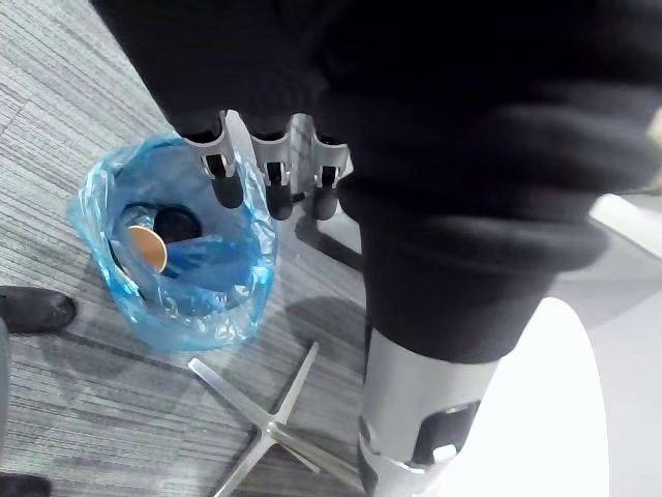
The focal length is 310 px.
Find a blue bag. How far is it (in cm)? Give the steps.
Position in the image: (205, 302)
Edges: (137, 147), (242, 340)
Size in pixels = √((242 - 137)² + (340 - 147)²) = 220 px
True size ≈ 25.6 cm
Distance from the camera = focal length × true size / size in pixels = 310 × 25.6 / 220 = 36.1 cm
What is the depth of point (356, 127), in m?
0.063
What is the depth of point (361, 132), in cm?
6.3
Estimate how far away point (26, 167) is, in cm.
47.4
